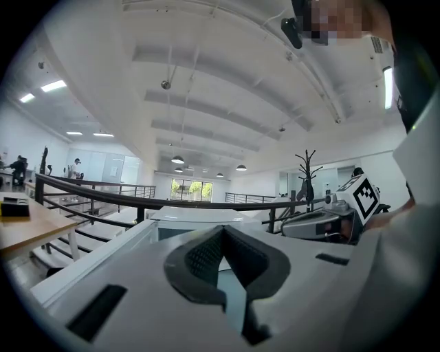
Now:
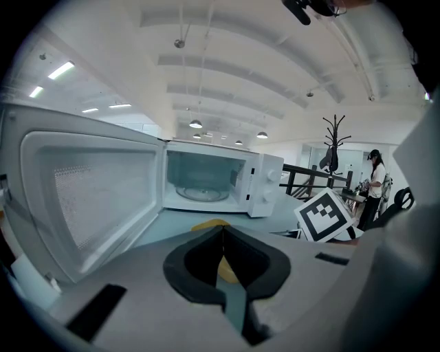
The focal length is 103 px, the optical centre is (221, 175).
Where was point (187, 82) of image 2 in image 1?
[171, 119]
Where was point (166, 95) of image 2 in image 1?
[150, 130]
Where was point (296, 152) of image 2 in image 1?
[274, 181]
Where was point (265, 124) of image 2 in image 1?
[243, 156]
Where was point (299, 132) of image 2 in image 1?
[275, 162]
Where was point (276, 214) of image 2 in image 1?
hidden
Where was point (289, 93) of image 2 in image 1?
[263, 129]
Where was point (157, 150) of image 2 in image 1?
[150, 234]
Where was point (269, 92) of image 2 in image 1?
[246, 129]
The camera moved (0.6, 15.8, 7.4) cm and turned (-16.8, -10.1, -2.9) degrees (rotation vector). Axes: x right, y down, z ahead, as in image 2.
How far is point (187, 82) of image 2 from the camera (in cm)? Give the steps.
Same point in image 1: (171, 119)
Lens distortion: too large to triangulate
Depth ≈ 293.4 cm
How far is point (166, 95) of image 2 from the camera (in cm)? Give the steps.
Same point in image 1: (150, 130)
Lens distortion: too large to triangulate
Depth ≈ 349.4 cm
